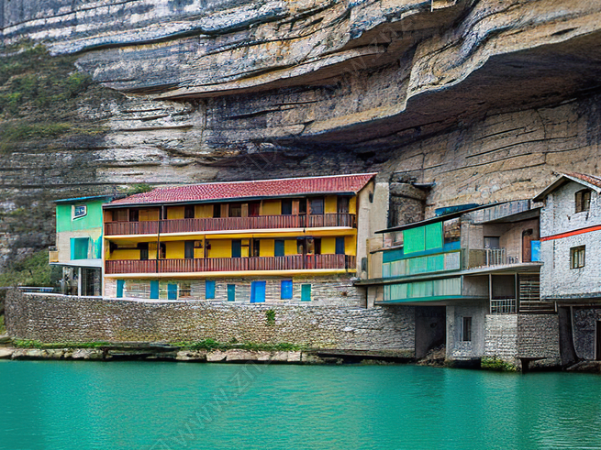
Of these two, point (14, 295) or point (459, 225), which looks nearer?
point (459, 225)

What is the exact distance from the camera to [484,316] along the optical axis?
38.7 m

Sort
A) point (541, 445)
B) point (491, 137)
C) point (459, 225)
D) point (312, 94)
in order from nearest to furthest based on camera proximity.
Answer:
1. point (541, 445)
2. point (459, 225)
3. point (491, 137)
4. point (312, 94)

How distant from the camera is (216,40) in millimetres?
61859

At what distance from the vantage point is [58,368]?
1618 inches

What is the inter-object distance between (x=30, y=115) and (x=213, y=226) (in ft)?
79.5

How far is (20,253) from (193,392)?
40.0 m

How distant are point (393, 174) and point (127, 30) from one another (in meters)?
26.3

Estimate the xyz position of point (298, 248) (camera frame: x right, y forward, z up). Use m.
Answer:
(0.07, 51.33, -1.67)

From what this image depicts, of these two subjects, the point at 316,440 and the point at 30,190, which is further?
the point at 30,190

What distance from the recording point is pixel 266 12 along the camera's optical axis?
5843cm

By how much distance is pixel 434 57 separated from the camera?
45.8 meters

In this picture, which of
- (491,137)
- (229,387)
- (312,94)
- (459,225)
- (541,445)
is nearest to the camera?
(541,445)

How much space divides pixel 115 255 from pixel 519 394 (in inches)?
1510

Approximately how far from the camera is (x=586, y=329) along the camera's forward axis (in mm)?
36160

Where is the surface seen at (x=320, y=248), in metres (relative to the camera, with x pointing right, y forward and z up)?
(1.49, 50.90, -1.64)

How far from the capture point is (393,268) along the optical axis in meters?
44.9

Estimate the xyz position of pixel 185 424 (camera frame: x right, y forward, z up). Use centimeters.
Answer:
(-278, 1937, -502)

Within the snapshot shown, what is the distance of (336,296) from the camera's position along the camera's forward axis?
4862 centimetres

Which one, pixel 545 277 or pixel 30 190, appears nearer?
pixel 545 277

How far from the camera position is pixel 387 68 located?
52.1 m

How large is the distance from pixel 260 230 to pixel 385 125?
11.3m

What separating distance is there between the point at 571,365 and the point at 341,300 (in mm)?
16596
